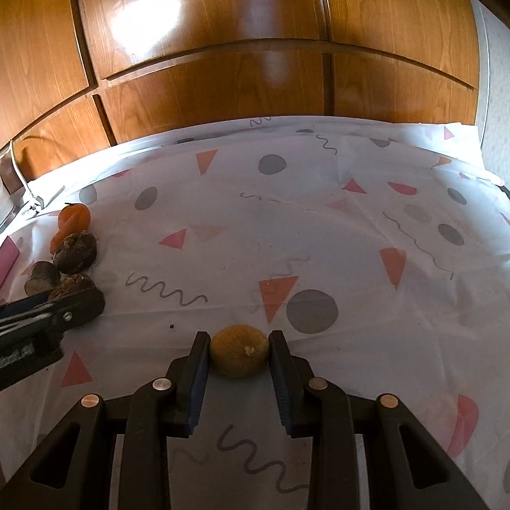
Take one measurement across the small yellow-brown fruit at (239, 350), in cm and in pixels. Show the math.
Real size ≈ 2.5 cm
Endpoints: (239, 324), (239, 378)
Apparent size = 378 − 324 = 54 px
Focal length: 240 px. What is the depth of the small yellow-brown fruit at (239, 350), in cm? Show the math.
Distance = focal length × real size / apparent size = 240 × 2.5 / 54 = 11.1 cm
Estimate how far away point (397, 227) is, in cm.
16.5
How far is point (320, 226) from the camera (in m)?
0.176
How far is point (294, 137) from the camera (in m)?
0.233
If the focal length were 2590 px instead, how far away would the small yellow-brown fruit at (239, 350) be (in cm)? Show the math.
Distance = focal length × real size / apparent size = 2590 × 2.5 / 54 = 119.9 cm
